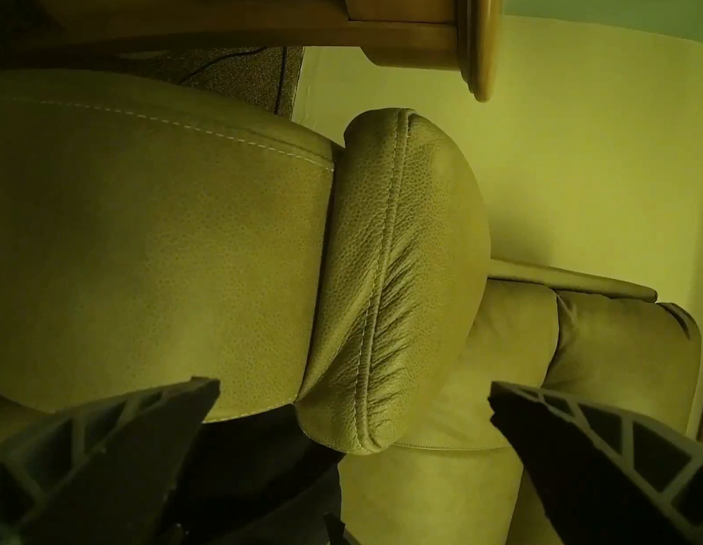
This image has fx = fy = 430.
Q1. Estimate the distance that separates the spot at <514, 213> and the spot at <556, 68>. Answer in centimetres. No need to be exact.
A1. 44 cm.

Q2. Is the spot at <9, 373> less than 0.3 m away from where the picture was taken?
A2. Yep.

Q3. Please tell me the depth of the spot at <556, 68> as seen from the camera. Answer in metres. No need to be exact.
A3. 1.15 m.

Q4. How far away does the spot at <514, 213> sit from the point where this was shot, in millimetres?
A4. 1161 mm.

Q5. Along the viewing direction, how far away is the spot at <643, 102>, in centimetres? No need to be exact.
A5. 108 cm.

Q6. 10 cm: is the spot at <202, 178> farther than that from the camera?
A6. Yep.

